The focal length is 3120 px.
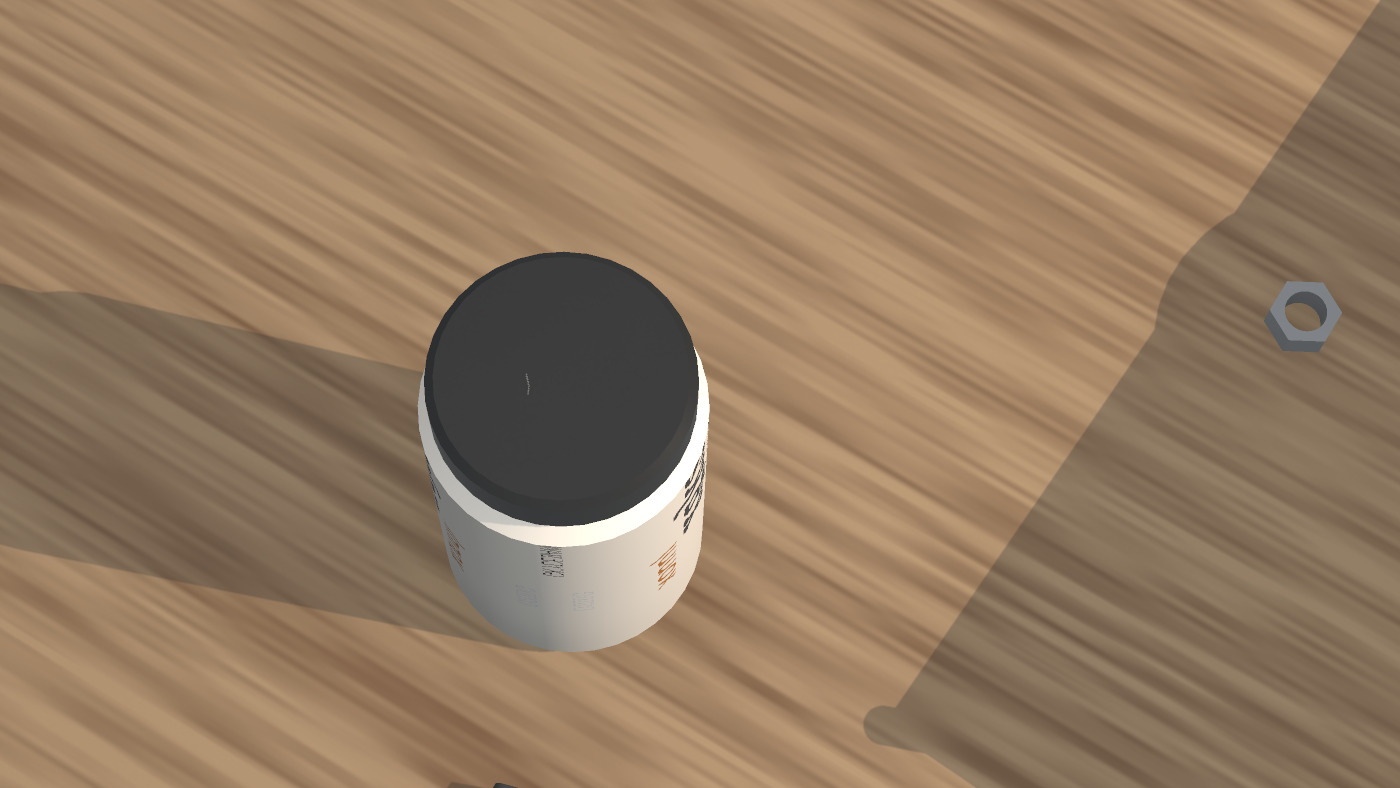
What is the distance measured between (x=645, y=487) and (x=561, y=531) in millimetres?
23

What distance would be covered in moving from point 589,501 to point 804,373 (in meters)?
0.148

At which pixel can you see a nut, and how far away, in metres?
[1314, 300], 0.800 metres

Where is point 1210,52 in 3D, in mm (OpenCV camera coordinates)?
(135, -90, 827)

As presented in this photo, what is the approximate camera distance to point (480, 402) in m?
0.665

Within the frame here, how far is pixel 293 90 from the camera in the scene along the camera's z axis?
2.688 ft

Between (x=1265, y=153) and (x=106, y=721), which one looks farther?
(x=1265, y=153)

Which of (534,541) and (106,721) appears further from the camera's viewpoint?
(106,721)

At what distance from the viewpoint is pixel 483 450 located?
66.2cm

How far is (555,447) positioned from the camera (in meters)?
0.662

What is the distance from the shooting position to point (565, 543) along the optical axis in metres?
0.676

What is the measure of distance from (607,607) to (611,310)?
3.53 inches

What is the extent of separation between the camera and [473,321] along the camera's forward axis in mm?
671

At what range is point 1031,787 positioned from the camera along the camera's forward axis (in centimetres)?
76.3

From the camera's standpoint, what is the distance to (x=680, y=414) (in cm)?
66.5

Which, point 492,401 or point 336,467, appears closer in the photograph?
point 492,401

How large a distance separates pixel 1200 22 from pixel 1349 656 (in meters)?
0.175

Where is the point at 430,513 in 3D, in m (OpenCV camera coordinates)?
(-0.068, 0.030, 0.783)
